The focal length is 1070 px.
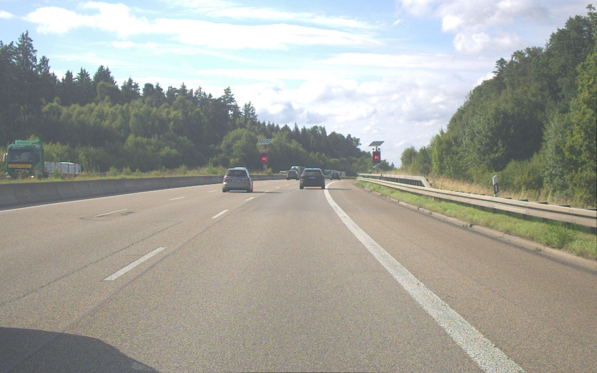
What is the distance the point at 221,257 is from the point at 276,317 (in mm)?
7085

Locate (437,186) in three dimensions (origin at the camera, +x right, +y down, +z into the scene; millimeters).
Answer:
(5710, 157, 43265)

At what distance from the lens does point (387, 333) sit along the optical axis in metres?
9.79

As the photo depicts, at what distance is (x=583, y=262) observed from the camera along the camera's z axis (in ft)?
58.5

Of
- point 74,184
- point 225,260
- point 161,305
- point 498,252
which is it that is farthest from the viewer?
point 74,184

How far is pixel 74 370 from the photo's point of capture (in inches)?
311

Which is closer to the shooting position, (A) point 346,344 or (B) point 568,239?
(A) point 346,344

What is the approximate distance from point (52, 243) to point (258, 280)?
286 inches

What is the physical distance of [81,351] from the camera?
8.65 metres

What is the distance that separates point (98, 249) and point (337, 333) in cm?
998

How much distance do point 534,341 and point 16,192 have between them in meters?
33.5

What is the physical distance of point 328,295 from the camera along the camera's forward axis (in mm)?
12472

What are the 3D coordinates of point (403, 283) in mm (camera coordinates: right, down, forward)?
(1397, 1310, 13914)

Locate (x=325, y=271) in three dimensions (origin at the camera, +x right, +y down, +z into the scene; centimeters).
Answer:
(41, 126, 1529)

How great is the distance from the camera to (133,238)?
21.8m

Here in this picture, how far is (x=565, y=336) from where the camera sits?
9.67 meters

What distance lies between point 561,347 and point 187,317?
3.69 m

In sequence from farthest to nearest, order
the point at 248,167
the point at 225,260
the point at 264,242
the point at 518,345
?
the point at 248,167, the point at 264,242, the point at 225,260, the point at 518,345

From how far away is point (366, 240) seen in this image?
22096mm

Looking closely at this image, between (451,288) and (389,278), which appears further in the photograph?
(389,278)

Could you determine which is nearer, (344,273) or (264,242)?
(344,273)

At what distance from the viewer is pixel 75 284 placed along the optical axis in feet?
43.6

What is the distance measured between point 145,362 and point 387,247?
1218cm
